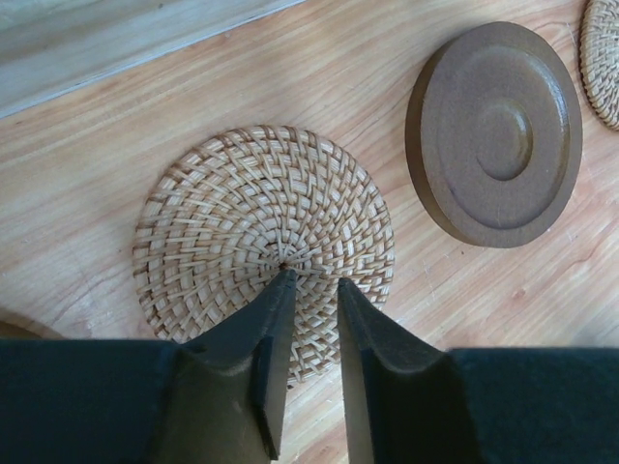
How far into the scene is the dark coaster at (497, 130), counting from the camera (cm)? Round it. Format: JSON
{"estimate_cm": 19}
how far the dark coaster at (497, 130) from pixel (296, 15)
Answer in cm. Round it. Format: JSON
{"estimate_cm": 11}
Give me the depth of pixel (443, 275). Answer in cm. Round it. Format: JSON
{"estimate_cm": 19}
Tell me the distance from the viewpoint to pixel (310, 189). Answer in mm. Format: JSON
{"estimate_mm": 154}
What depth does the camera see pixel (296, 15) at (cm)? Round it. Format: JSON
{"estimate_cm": 15}
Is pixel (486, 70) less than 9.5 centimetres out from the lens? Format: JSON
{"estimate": false}
